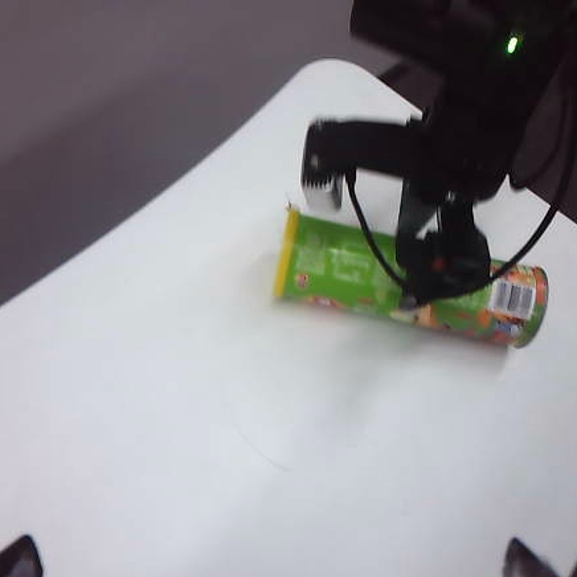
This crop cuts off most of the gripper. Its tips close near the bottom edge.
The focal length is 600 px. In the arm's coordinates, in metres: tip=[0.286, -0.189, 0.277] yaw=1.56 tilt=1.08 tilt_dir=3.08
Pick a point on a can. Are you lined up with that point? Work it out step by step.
Can: at (355, 265)
Spot straight below the gripper: below the image
Gap right in the image ≈ 0.052 m
Gap up in the image ≈ 0.256 m
Image right, in the arm's axes = (cos(yaw), sin(yaw)) = (cos(1.56), sin(1.56)) = (0.011, 1.000)
Image up, in the arm's axes = (-sin(yaw), cos(yaw)) = (-1.000, 0.011)
Move = gap right × image right + gap up × image up = 0.052 × (0.011, 1.000) + 0.256 × (-1.000, 0.011) = (-0.255, 0.055) m
New position = tip + move = (0.286, -0.189) + (-0.255, 0.055) = (0.031, -0.134) m
Distance to move = √((-0.255)² + 0.055²) = 0.261 m
Lined up (within 0.02 m)? 0.261 ≥ 0.02, so no
